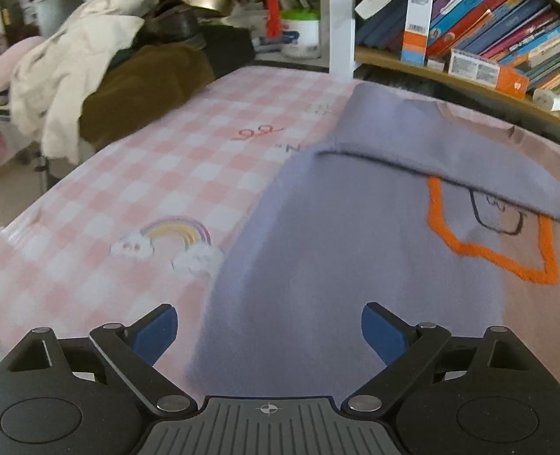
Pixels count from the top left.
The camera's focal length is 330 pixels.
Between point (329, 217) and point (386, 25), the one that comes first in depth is point (329, 217).
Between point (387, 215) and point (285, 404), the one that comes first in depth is point (285, 404).
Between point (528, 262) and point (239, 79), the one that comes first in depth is point (528, 262).
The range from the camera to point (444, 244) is 224 mm.
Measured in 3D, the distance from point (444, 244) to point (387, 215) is 51 mm.
